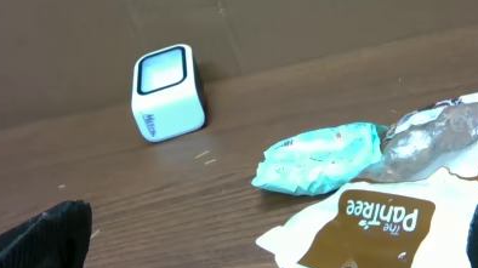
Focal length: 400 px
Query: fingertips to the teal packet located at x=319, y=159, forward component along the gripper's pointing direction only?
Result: 23.2 cm
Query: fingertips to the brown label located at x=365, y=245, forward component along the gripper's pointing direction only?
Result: 9.8 cm
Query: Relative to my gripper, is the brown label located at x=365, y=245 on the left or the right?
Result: right
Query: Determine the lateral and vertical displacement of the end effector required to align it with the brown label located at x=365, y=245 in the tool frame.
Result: right 5.2 cm, then down 11.4 cm
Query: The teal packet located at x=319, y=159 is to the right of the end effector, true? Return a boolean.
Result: true
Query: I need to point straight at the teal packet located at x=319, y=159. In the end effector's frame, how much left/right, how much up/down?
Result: right 3.9 cm, then down 14.9 cm
